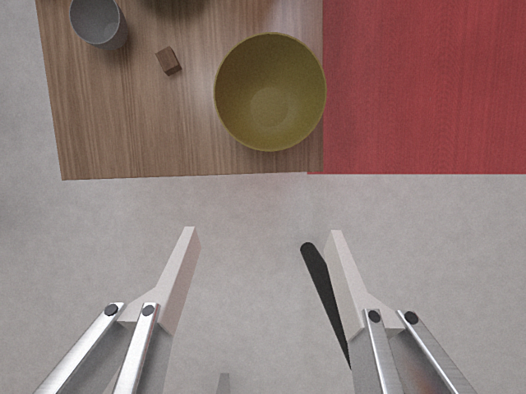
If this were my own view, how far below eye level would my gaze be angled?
83°
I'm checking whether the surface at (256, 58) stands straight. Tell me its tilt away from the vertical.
32°
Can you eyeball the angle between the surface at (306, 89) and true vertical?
40°
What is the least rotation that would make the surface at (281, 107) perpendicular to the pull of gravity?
0°
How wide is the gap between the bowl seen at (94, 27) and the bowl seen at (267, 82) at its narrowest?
20.4 cm
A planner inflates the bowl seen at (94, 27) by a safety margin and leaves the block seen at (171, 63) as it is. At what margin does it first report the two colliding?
5.8 cm
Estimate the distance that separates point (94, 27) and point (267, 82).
35.9 cm
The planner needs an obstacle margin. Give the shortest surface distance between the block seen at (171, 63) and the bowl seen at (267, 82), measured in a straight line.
10.9 cm
